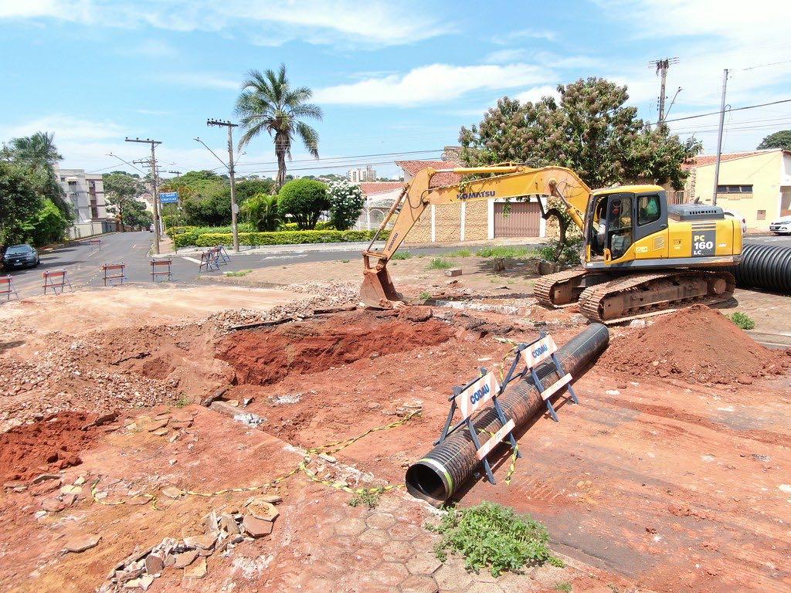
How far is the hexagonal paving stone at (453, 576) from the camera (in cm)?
435.5
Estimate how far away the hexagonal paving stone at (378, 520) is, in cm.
512.9
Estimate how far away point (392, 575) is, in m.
4.41
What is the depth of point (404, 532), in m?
4.97
